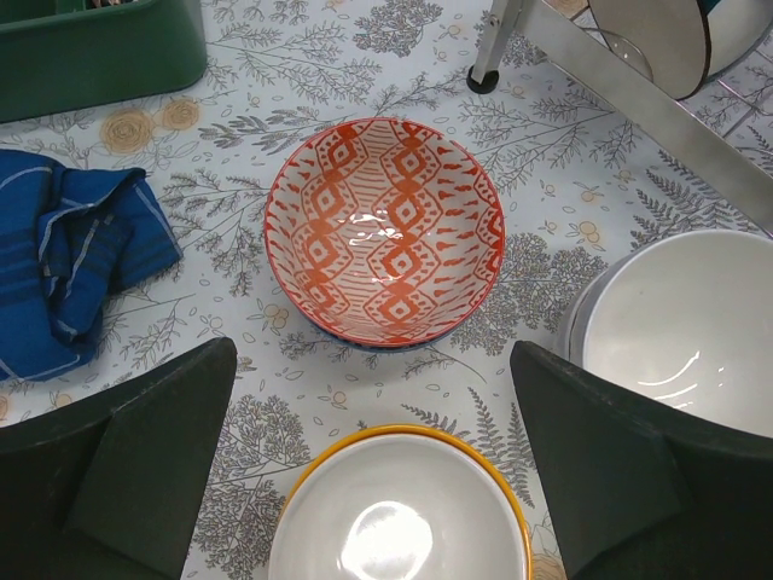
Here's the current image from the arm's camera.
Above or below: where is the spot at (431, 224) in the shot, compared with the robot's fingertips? Above
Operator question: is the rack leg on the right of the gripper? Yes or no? Yes
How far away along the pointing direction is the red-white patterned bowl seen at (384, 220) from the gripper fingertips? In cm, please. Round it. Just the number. 13
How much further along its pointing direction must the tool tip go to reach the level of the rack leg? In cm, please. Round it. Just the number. 24
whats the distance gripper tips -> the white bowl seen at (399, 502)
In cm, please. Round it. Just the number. 14
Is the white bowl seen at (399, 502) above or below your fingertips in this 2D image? Below
